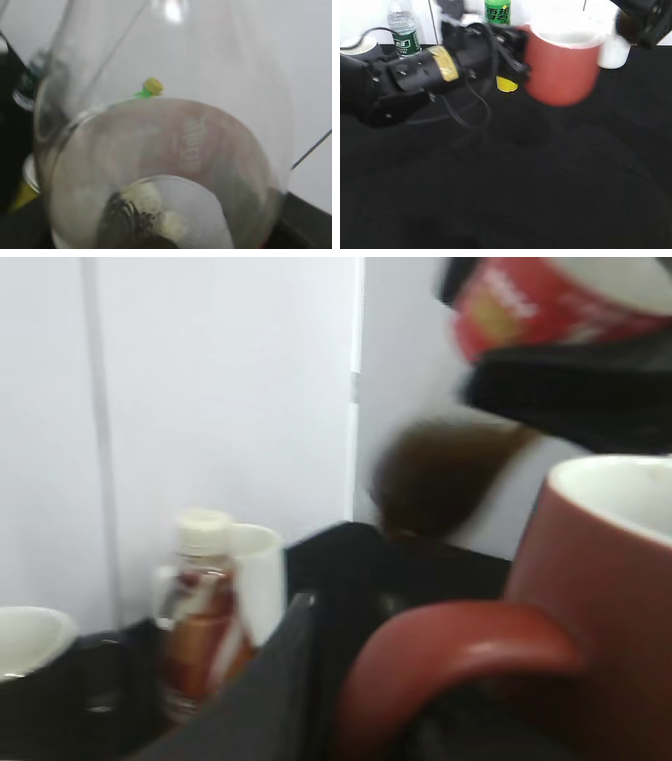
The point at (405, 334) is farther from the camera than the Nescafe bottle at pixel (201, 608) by 43.1cm.
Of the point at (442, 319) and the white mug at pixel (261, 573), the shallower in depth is the white mug at pixel (261, 573).
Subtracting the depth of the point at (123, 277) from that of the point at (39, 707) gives -13.6cm.
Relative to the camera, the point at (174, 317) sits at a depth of 46.9cm.
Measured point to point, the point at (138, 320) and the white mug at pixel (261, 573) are 23.8cm apart.
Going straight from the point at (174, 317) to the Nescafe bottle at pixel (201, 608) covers 29.1cm.
